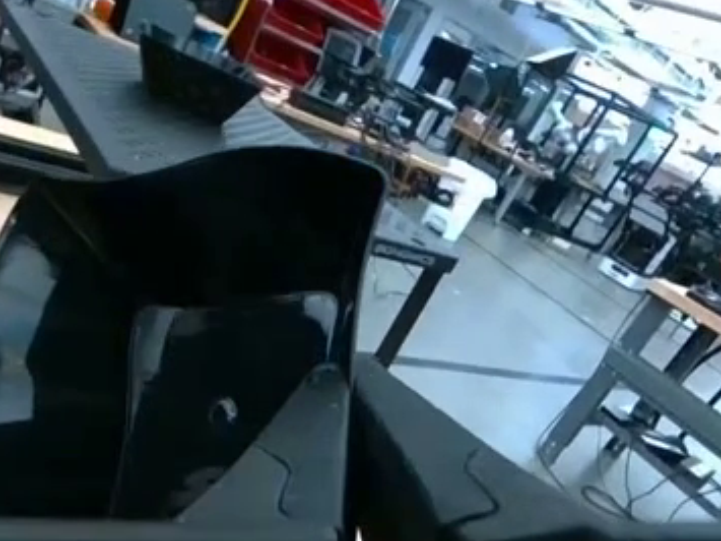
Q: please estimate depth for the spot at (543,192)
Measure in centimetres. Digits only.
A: 554.3
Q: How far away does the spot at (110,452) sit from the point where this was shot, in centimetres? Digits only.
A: 14.3
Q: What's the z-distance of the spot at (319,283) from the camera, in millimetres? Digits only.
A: 137
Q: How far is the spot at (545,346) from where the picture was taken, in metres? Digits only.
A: 4.163
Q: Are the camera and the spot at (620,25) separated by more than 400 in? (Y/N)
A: N
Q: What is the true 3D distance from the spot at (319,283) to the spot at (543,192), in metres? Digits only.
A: 5.635
